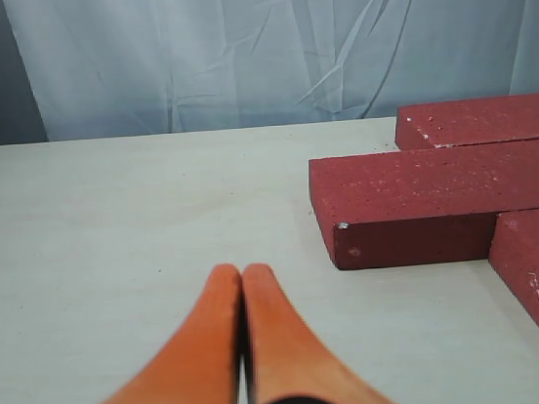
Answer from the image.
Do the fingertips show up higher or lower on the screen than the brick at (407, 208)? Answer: lower
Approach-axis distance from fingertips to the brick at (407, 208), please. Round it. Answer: about 27 centimeters
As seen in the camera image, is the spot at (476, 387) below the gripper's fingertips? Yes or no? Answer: yes
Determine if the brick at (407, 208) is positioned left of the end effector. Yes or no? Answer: no
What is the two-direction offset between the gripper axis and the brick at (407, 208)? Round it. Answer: right 14 centimeters / down 10 centimeters
